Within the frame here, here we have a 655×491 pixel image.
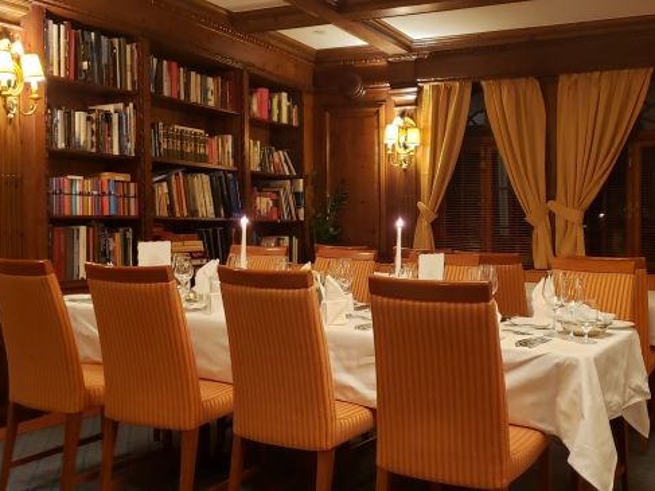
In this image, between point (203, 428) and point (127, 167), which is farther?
point (127, 167)

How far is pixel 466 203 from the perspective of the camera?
6.49m

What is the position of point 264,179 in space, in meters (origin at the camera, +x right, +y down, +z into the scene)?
(-0.56, -0.58, 6.71)

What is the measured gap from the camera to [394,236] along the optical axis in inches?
265

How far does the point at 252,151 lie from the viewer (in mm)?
6215

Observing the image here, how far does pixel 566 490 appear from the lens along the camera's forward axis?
10.3ft

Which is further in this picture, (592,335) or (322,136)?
(322,136)

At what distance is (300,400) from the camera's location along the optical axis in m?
2.46

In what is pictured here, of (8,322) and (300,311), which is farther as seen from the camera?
(8,322)

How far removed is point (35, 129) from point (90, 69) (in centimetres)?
61

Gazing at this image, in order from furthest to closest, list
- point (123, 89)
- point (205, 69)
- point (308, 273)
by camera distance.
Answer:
point (205, 69)
point (123, 89)
point (308, 273)

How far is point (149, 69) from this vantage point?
5072 mm

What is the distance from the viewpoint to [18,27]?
416 cm

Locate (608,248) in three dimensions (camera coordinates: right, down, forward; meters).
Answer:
(2.25, 0.02, 5.87)

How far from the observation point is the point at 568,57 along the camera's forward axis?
5.90 m

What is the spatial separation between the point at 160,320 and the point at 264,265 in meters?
1.81

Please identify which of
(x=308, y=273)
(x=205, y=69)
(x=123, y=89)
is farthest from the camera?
(x=205, y=69)

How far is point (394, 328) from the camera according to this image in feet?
7.10

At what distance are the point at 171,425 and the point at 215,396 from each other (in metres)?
0.21

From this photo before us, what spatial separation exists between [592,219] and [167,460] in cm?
390

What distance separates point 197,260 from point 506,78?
2925 millimetres

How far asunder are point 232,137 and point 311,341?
12.4 ft

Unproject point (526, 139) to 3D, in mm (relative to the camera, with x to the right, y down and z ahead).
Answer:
(1625, -868, 6041)
